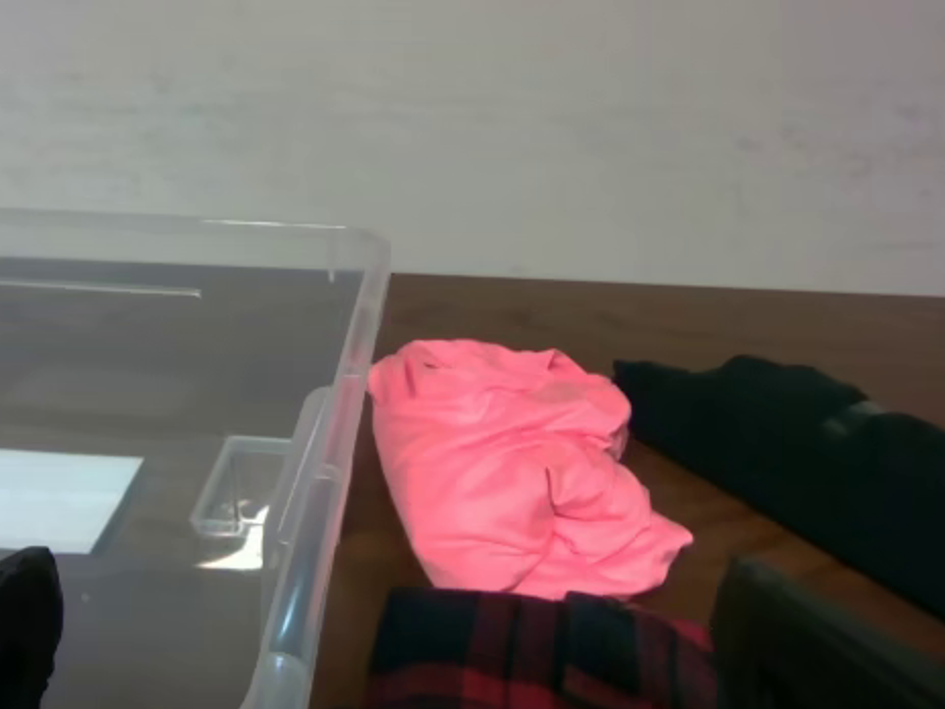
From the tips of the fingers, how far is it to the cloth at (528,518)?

20.8cm

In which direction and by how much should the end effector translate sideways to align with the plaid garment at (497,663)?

right by 3.6cm

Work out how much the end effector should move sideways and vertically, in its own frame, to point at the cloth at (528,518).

right by 6.2cm, down by 11.1cm

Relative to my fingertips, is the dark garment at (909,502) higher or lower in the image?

higher

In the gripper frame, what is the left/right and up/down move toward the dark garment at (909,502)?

right by 25.2cm, down by 12.1cm

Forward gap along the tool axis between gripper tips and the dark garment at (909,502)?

19.0cm

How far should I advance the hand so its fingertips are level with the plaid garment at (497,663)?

8.2cm

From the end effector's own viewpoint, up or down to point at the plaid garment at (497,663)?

down

